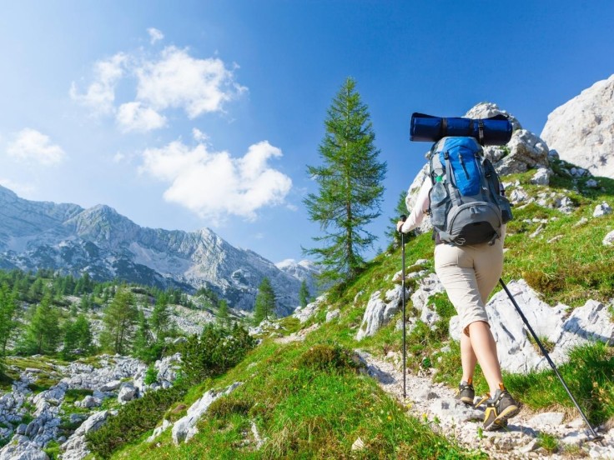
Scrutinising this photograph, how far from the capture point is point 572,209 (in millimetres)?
18312

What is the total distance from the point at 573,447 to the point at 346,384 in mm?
3531

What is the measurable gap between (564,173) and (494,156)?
8.40 metres

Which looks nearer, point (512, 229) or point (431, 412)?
point (431, 412)

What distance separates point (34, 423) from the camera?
26500 millimetres

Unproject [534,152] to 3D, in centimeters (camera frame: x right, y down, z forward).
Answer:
(2157, -732, 3034)

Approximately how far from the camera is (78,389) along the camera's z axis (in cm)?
3647

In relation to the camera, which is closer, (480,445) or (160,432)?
(480,445)

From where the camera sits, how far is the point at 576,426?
11.4 feet

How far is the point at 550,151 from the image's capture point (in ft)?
127

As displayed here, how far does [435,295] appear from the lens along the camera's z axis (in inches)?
384

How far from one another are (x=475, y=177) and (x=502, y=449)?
2.88m

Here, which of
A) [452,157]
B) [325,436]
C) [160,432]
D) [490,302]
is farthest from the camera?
[160,432]

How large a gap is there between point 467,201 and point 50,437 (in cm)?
3477

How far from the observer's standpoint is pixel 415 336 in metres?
8.58

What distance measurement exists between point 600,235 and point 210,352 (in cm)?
1630

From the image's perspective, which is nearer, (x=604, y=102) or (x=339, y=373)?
(x=339, y=373)

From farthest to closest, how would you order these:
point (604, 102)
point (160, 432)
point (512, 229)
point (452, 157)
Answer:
point (604, 102) → point (512, 229) → point (160, 432) → point (452, 157)

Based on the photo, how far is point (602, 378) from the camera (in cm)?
376

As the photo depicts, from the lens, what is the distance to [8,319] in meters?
57.1

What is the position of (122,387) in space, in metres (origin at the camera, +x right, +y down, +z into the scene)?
(-19.79, 16.84, 34.25)

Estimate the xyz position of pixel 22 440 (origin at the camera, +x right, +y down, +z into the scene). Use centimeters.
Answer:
(-2109, 1564, 2375)

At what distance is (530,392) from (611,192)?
32998 millimetres
